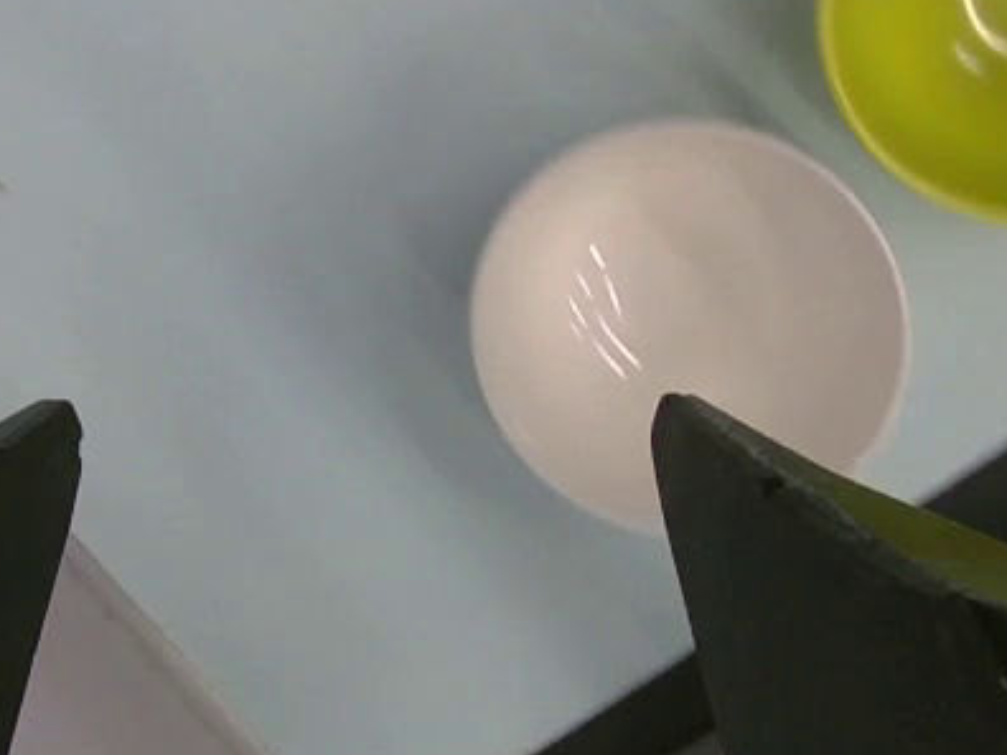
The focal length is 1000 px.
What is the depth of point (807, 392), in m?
0.328
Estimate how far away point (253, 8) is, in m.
0.372
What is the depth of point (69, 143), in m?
0.417
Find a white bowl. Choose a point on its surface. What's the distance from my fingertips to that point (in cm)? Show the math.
Where the fingertips would meet: at (362, 421), depth ≈ 14.9 cm
White bowl: at (680, 255), depth ≈ 33.3 cm
Forward = object depth - fingertip depth = 33.3 - 14.9 = 18.4 cm
Right of the fingertips ≈ 10.4 cm
Down from the fingertips ≈ -3.4 cm
Distance = √(forward² + right² + down²) = √(18.4² + 10.4² + (-3.4)²) = 21.4 cm
